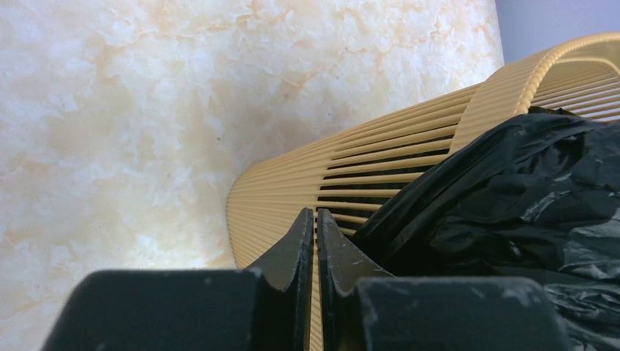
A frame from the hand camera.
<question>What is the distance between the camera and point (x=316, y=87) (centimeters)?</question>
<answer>about 41.3 cm</answer>
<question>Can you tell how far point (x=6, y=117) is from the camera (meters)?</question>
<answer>about 0.250 m</answer>
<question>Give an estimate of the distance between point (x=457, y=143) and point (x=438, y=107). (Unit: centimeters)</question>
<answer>about 3.3 cm</answer>
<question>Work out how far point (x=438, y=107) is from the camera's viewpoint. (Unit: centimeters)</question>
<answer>about 16.4 cm</answer>
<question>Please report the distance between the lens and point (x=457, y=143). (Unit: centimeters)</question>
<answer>about 13.8 cm</answer>
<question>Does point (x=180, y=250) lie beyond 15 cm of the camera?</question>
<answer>yes</answer>
